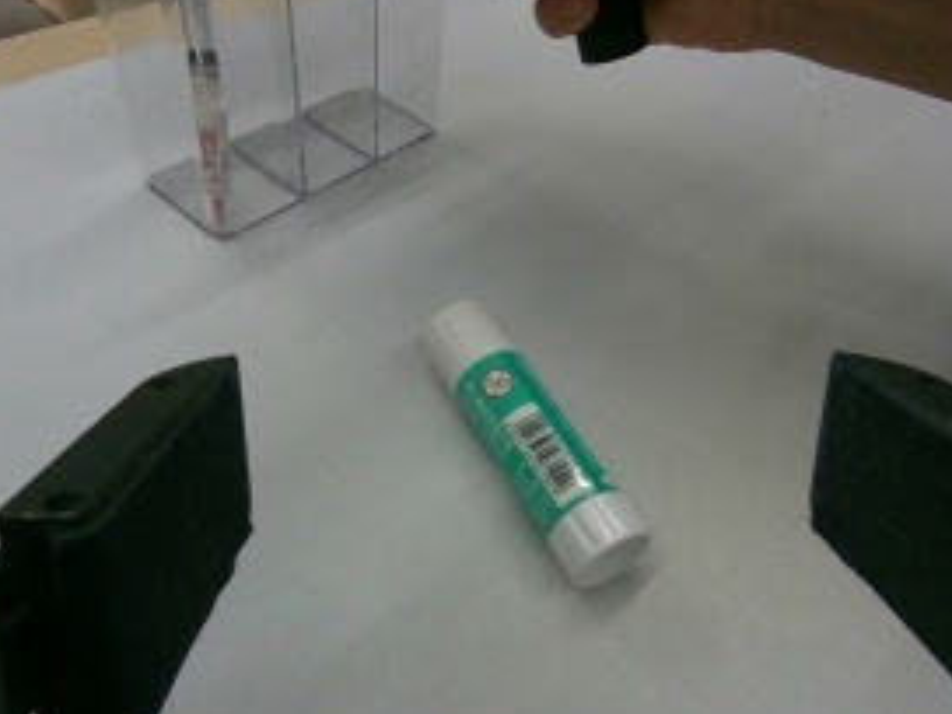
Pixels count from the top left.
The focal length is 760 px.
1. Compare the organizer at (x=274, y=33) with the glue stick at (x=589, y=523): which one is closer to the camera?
the glue stick
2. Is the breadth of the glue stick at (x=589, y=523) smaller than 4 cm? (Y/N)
Y
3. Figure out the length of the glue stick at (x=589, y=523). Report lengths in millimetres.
98 mm
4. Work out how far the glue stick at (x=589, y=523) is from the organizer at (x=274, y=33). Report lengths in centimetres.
19.7 cm
